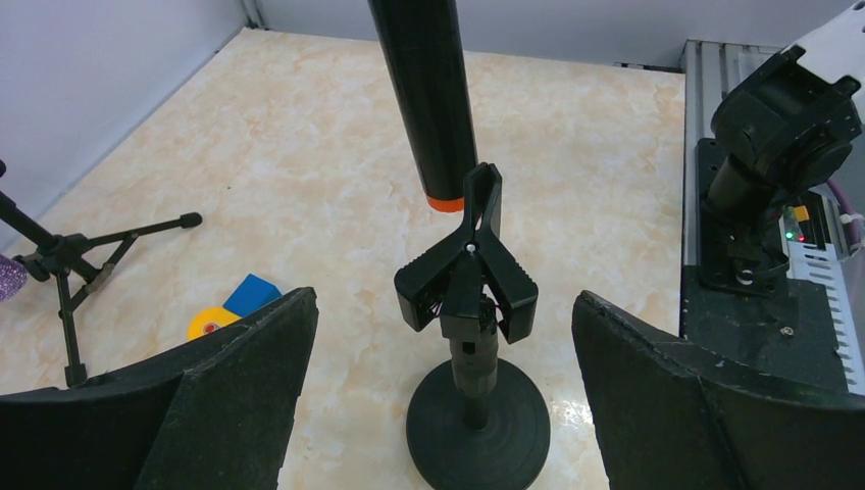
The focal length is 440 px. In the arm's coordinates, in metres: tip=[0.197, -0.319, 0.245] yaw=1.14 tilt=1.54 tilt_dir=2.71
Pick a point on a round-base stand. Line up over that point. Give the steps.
Round-base stand: pixel (491, 458)
Where the gripper would land: (441, 311)
Error right in the picture ≈ 0.013 m
Error up in the picture ≈ 0.000 m
Picture right, in the arm's axes = (cos(yaw), sin(yaw)) = (cos(1.14), sin(1.14)) = (0.418, 0.909)
Picture up, in the arm's axes = (-sin(yaw), cos(yaw)) = (-0.909, 0.418)
Move = error right · picture right + error up · picture up = 0.013 · (0.418, 0.909) + 0.000 · (-0.909, 0.418) = (0.005, 0.012) m
Goal = tip + move = (0.197, -0.319) + (0.005, 0.012) = (0.202, -0.307) m
Length of the move = √(0.005² + 0.012²) = 0.013 m
Already lined up (within 0.02 m)? 0.013 < 0.02, so yes
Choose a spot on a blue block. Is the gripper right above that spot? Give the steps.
Blue block: pixel (256, 291)
Where the gripper would land: (441, 311)
Error right in the picture ≈ -0.186 m
Error up in the picture ≈ 0.136 m
Picture right, in the arm's axes = (cos(yaw), sin(yaw)) = (cos(1.14), sin(1.14)) = (0.418, 0.909)
Picture up, in the arm's axes = (-sin(yaw), cos(yaw)) = (-0.909, 0.418)
Move = error right · picture right + error up · picture up = -0.186 · (0.418, 0.909) + 0.136 · (-0.909, 0.418) = (-0.201, -0.112) m
Goal = tip + move = (0.197, -0.319) + (-0.201, -0.112) = (-0.004, -0.431) m
Length of the move = √((-0.201)² + (-0.112)²) = 0.230 m
Lined up (within 0.02 m)? 0.230 ≥ 0.02, so no
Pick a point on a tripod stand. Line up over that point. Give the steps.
Tripod stand: pixel (55, 260)
Where the gripper would land: (441, 311)
Error right in the picture ≈ -0.364 m
Error up in the picture ≈ 0.155 m
Picture right, in the arm's axes = (cos(yaw), sin(yaw)) = (cos(1.14), sin(1.14)) = (0.418, 0.909)
Picture up, in the arm's axes = (-sin(yaw), cos(yaw)) = (-0.909, 0.418)
Move = error right · picture right + error up · picture up = -0.364 · (0.418, 0.909) + 0.155 · (-0.909, 0.418) = (-0.293, -0.266) m
Goal = tip + move = (0.197, -0.319) + (-0.293, -0.266) = (-0.096, -0.585) m
Length of the move = √((-0.293)² + (-0.266)²) = 0.396 m
Already lined up (within 0.02 m)? 0.396 ≥ 0.02, so no
